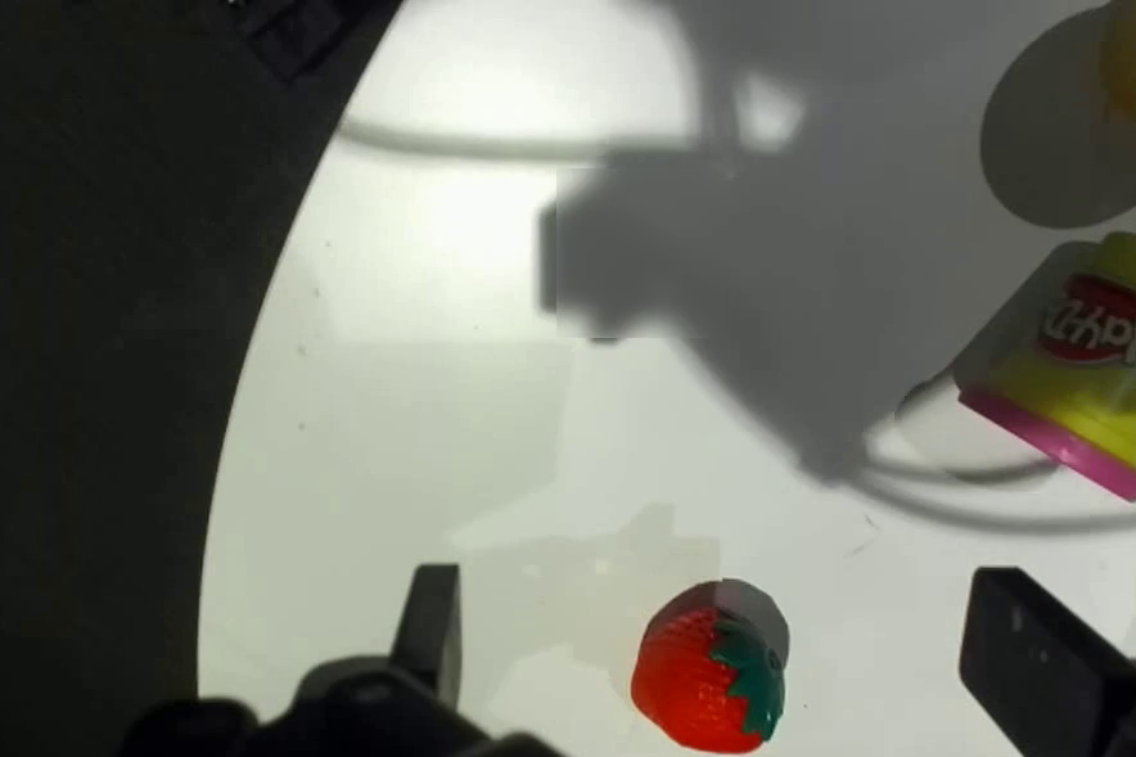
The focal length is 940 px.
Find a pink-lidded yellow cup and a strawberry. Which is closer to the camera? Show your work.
Pink-lidded yellow cup: at (1091, 390), depth: about 23.0 cm
Strawberry: at (708, 683), depth: about 28.7 cm
Compare the depths: 23.0 < 28.7
Closer: pink-lidded yellow cup
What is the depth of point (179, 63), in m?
1.012
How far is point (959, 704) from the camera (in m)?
0.322
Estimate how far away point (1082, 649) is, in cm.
12.8
